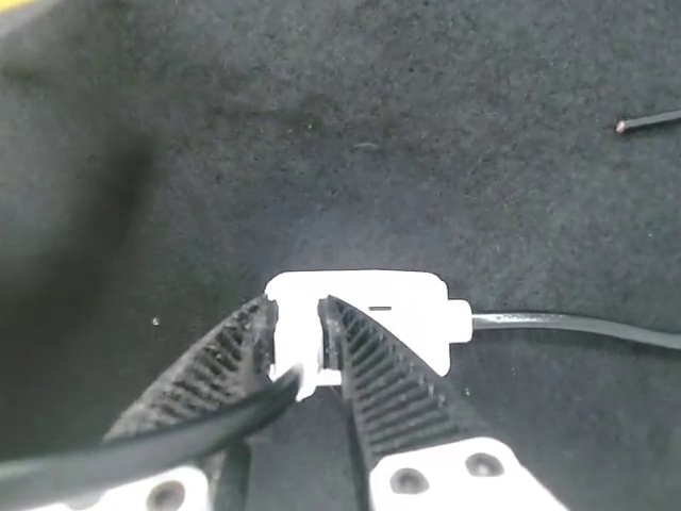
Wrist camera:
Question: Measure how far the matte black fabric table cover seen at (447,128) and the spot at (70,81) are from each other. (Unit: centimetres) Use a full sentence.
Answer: The direct distance between the matte black fabric table cover seen at (447,128) and the spot at (70,81) works out to 10.8 cm.

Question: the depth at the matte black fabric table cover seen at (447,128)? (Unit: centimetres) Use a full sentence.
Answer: By my estimate, the matte black fabric table cover seen at (447,128) is 13.8 cm from the camera.

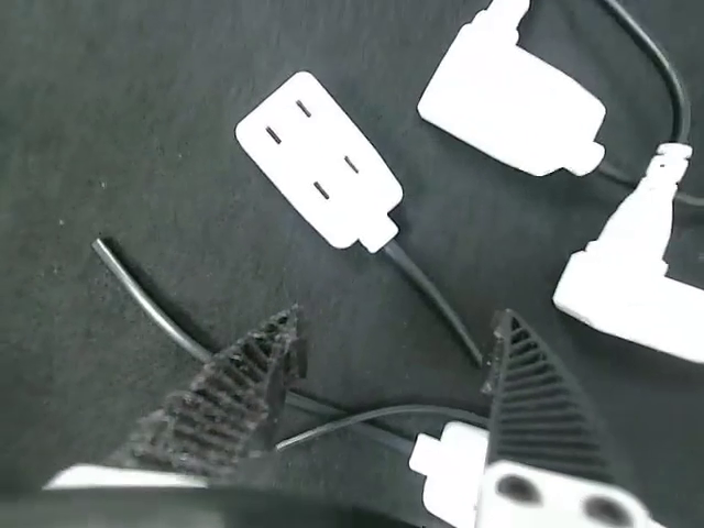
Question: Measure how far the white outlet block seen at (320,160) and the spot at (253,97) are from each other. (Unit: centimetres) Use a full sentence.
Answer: The direct distance between the white outlet block seen at (320,160) and the spot at (253,97) works out to 3.0 cm.

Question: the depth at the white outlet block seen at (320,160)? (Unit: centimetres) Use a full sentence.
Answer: By my estimate, the white outlet block seen at (320,160) is 14.8 cm from the camera.

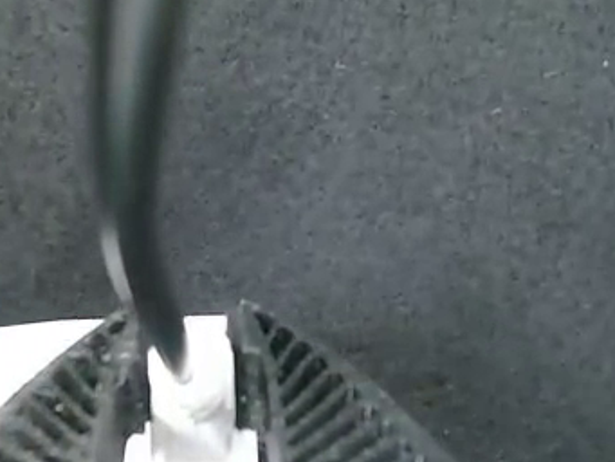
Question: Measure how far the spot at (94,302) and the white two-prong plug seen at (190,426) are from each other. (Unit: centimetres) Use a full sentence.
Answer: The direct distance between the spot at (94,302) and the white two-prong plug seen at (190,426) works out to 2.8 cm.

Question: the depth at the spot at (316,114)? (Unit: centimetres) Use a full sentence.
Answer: By my estimate, the spot at (316,114) is 14.4 cm from the camera.

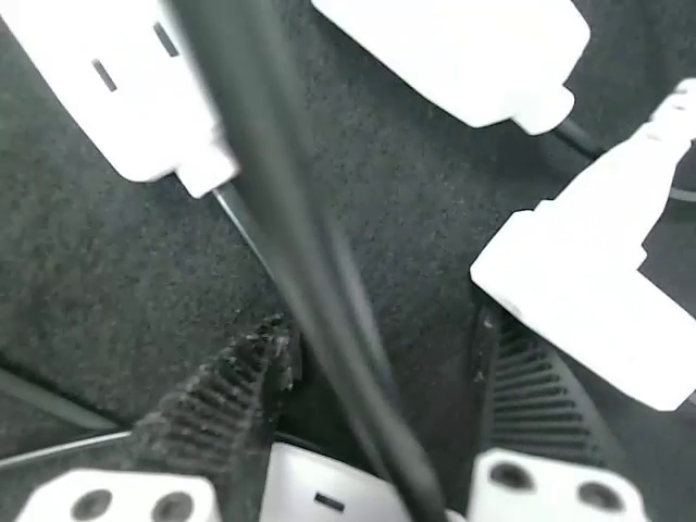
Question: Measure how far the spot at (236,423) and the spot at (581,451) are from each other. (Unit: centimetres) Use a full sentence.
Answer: The direct distance between the spot at (236,423) and the spot at (581,451) works out to 6.0 cm.

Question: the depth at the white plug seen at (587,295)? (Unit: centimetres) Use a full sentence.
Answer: By my estimate, the white plug seen at (587,295) is 10.3 cm from the camera.

